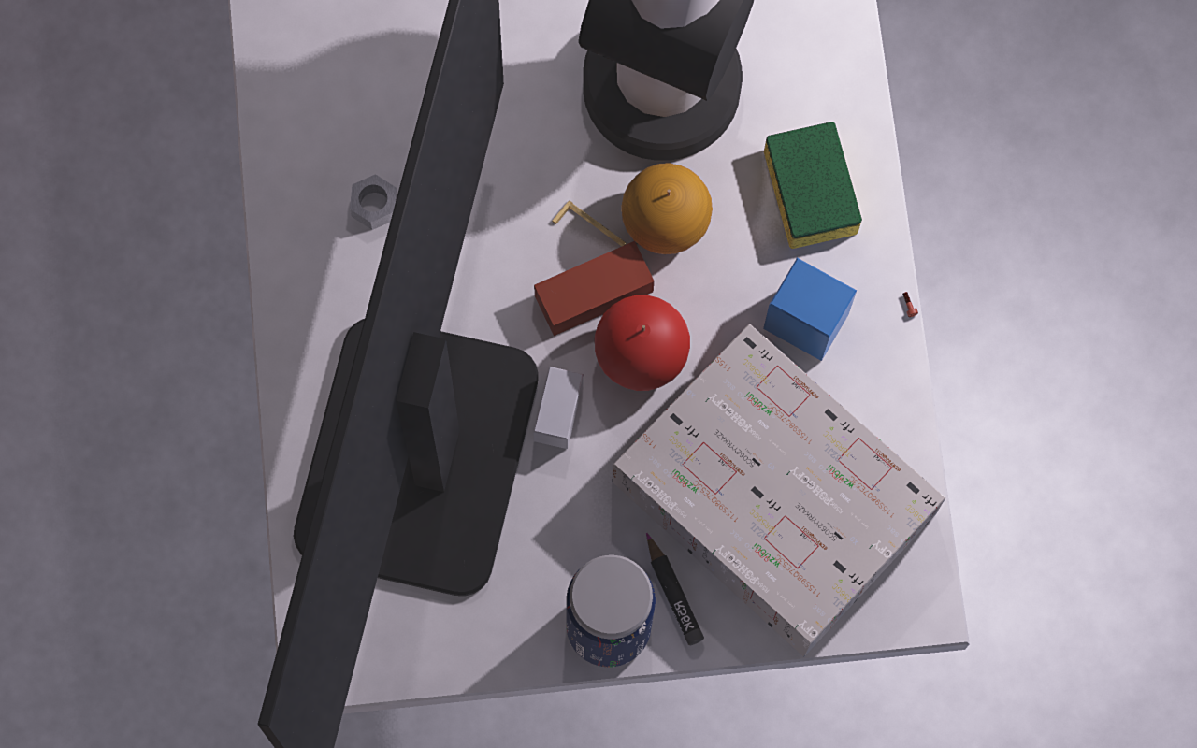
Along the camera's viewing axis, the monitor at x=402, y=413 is 7 ft out.
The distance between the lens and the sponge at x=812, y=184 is 8 ft.
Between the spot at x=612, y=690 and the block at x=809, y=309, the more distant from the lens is the spot at x=612, y=690.
